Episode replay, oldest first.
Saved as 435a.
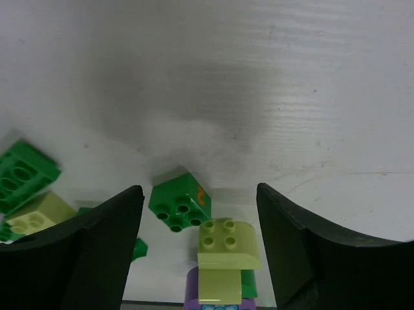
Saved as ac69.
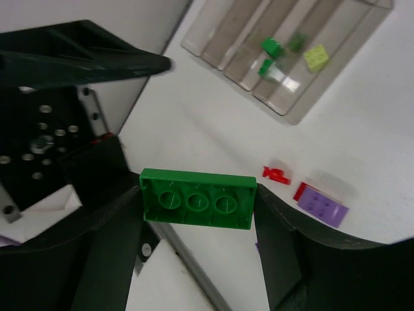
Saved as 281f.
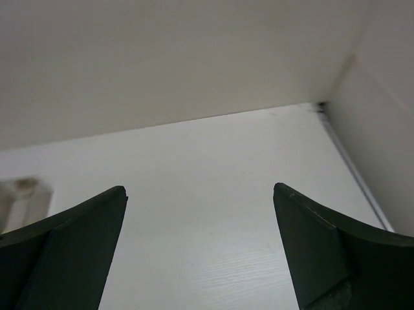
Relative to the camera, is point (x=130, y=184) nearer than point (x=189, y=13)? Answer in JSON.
{"result": false}
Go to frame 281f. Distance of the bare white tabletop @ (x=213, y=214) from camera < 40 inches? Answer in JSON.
{"result": true}
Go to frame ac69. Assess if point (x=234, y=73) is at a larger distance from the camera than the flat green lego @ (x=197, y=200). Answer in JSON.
{"result": true}
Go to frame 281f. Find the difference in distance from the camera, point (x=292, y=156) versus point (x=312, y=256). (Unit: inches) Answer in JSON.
{"result_in": 19.4}
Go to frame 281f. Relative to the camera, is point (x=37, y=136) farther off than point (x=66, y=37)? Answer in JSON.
{"result": true}
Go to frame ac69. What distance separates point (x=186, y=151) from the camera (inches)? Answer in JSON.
{"result_in": 22.9}
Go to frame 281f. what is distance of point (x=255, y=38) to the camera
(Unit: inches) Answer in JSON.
{"result_in": 19.3}
